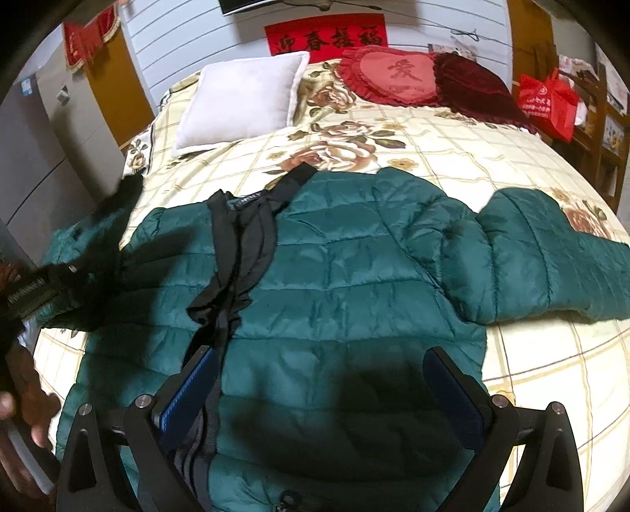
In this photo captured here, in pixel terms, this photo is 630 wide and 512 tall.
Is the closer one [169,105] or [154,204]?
[154,204]

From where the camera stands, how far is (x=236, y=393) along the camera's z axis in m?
0.16

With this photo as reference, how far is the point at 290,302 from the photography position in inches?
8.02

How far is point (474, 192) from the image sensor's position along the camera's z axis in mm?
281

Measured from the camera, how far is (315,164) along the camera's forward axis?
393mm

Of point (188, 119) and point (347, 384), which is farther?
point (188, 119)

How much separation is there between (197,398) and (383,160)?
0.41 metres

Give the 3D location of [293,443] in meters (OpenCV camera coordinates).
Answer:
(-0.015, 0.105, 0.130)

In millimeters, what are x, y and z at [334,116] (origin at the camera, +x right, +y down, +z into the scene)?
(58, -541, 673)

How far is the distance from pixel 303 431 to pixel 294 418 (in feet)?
0.04

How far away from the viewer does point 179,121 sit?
0.64 m

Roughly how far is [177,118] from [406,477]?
3.475ft

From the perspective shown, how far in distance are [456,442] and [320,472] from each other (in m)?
0.09

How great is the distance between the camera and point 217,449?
0.431ft

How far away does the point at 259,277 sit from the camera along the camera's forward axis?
0.22m

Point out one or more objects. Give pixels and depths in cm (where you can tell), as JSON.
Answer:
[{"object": "red heart cushion", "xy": [394, 75]}, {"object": "red bag", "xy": [547, 102]}, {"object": "dark red cushion", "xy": [473, 91]}, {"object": "dark green quilted puffer jacket", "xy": [354, 256], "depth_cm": 21.8}, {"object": "white pillow", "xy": [240, 99], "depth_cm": 54.8}, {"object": "bed", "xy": [512, 142]}]

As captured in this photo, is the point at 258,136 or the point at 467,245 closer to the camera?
the point at 467,245

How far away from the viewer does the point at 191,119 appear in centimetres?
56.8
